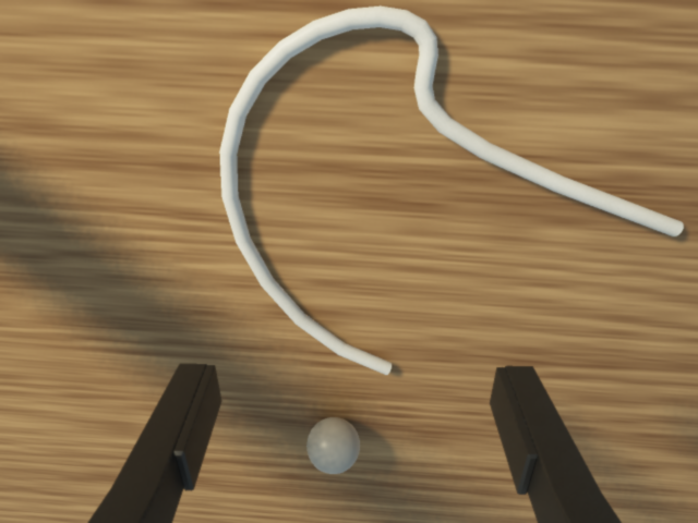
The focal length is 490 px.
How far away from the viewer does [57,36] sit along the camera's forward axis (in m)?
0.181

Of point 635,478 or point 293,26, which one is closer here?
point 293,26

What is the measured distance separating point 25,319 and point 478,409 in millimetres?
240

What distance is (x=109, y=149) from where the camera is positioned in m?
0.202

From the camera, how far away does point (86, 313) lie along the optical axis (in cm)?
24.6

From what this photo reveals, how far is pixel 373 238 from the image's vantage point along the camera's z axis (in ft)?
0.704

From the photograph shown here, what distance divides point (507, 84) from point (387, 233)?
0.075m

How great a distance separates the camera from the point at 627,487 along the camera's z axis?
11.27 inches

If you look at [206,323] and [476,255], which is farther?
[206,323]

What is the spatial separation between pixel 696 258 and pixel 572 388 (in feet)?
0.280

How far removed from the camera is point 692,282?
21.6 centimetres

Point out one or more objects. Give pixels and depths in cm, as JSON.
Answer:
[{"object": "ball", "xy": [333, 446], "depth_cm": 24.9}]

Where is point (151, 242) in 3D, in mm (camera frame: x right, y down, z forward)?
(-90, -9, 223)

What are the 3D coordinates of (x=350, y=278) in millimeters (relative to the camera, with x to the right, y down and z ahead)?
(1, 8, 226)

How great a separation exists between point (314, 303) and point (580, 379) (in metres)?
0.140

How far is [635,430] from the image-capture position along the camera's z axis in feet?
0.863

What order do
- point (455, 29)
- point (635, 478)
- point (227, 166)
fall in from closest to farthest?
point (455, 29) → point (227, 166) → point (635, 478)

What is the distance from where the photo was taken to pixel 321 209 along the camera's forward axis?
0.209 m
